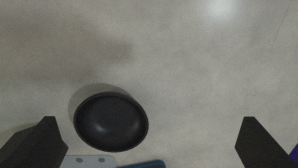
Input: how much do we shift the wrist sideways to center the fingers on the bowl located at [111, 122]
Report lengths in metres.
Output: 0.052 left
Input: Along the tool's pointing axis, how far past the tip is the bowl, in metres?
Output: 0.124
